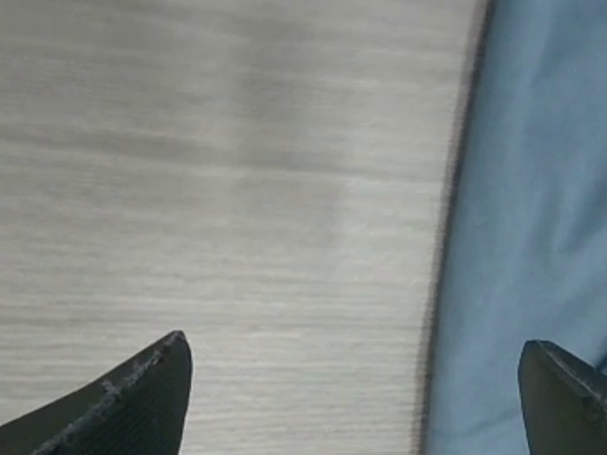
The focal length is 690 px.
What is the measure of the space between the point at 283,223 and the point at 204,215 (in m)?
0.030

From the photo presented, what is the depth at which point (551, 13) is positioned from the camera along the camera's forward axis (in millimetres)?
271

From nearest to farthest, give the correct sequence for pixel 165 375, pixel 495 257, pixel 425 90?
pixel 165 375 → pixel 425 90 → pixel 495 257

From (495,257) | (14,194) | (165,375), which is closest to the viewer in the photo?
(165,375)

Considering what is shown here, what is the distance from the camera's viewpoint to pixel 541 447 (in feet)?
0.417

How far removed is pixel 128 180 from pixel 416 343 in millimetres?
135

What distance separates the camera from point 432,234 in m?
0.283

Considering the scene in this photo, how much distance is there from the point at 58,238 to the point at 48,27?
0.071 meters

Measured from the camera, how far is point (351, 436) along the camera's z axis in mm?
297

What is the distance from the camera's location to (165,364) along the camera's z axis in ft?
0.431

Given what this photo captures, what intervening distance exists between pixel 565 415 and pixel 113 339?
193 mm

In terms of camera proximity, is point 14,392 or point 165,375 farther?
point 14,392

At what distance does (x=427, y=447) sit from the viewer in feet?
0.999

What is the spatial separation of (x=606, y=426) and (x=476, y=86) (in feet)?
0.659

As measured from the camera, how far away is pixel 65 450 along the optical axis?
0.291ft

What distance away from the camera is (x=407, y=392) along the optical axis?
297mm

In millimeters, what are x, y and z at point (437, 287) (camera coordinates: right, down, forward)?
(57, 25, 290)

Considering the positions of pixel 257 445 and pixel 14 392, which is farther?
pixel 257 445

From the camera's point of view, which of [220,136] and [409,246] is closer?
[220,136]

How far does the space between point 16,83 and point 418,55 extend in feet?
0.465

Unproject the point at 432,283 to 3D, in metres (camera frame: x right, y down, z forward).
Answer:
(0.055, 0.024, 0.289)

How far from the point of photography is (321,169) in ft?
0.877

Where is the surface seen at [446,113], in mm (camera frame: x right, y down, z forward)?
(57, -45, 273)
